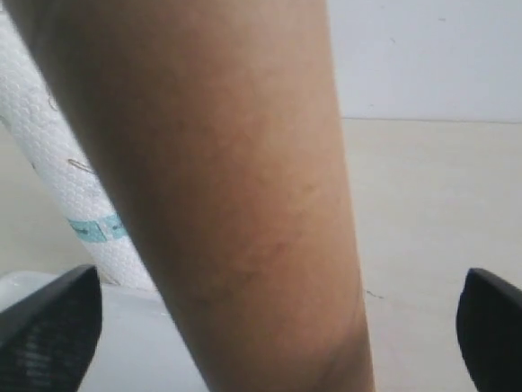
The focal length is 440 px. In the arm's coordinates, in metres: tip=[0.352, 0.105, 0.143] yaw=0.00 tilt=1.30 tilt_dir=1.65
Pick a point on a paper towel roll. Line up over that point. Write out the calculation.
Paper towel roll: pixel (30, 116)
Going straight down, the gripper lands: below the image
Offset right in the image ≈ -0.157 m
Offset up in the image ≈ 0.162 m
Image right, in the arm's axes = (cos(yaw), sin(yaw)) = (cos(0.00), sin(0.00)) = (1.000, 0.000)
Image up, in the arm's axes = (-sin(yaw), cos(yaw)) = (0.000, 1.000)
Move = offset right * image right + offset up * image up = -0.157 * (1.000, 0.000) + 0.162 * (0.000, 1.000) = (-0.157, 0.162) m
Goal = tip + move = (0.352, 0.105) + (-0.157, 0.162) = (0.195, 0.267) m
Length of the move = sqrt((-0.157)^2 + 0.162^2) = 0.226 m
Already lined up (within 0.02 m)? 0.226 >= 0.02, so no
